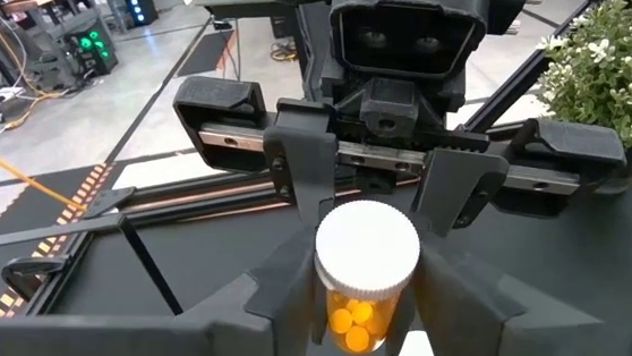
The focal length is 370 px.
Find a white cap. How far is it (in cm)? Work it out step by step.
Location: (367, 239)
Endpoints: (316, 250), (419, 250)
Span in pixels = 419 - 316 = 103 px
Physical span ~ 2.6 cm
Distance = focal length * physical span / span in pixels = 370 * 2.6 / 103 = 9.3 cm
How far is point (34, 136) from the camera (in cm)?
307.7
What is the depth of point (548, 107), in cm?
38.6
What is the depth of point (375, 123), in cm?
14.9
